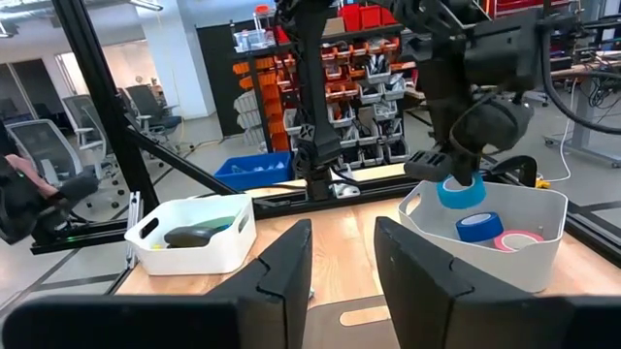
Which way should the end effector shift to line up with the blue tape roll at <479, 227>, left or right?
I'd say right.
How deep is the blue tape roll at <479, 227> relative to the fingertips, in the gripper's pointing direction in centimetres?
Around 30 centimetres forward.
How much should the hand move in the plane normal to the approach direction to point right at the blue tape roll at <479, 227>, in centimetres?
The gripper should go 23 centimetres right and 17 centimetres down.
